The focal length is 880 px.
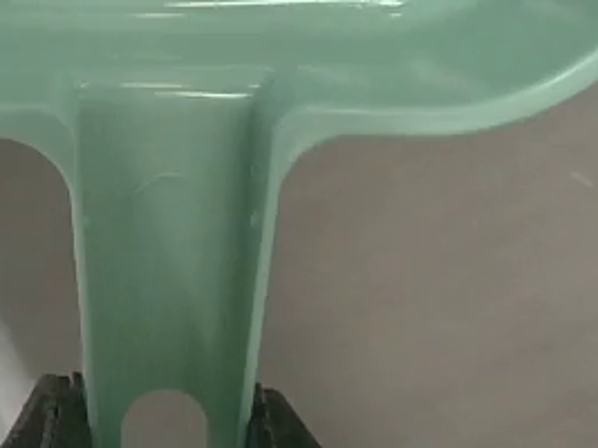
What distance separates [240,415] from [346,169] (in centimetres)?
27.7

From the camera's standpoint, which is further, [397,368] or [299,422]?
[397,368]

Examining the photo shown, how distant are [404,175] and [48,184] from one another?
0.170m

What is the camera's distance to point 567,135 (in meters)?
0.377

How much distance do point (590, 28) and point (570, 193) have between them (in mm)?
272

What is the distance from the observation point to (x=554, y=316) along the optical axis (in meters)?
0.384

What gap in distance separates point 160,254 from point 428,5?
2.08 inches

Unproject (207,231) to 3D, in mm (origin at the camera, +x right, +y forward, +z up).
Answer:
(-12, 116, -1)

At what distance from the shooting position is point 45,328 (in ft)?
1.412

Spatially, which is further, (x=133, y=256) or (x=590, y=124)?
(x=590, y=124)

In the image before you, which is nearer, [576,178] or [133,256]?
[133,256]

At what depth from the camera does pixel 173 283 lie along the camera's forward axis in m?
0.117

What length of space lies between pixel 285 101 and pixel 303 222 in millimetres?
291

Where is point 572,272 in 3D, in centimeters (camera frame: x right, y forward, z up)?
(11.2, 38.1, -2.1)

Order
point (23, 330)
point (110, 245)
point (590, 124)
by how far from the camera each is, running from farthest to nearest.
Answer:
point (23, 330)
point (590, 124)
point (110, 245)

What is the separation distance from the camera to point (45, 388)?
0.431 feet

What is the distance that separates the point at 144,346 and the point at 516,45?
6.4cm

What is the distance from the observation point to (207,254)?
117mm

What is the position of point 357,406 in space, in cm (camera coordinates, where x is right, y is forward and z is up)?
(2.6, 40.3, -8.4)

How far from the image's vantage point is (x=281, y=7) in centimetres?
12.8

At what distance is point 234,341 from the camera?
122mm

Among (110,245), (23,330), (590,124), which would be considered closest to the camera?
(110,245)

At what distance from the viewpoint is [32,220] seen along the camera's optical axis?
42.7cm
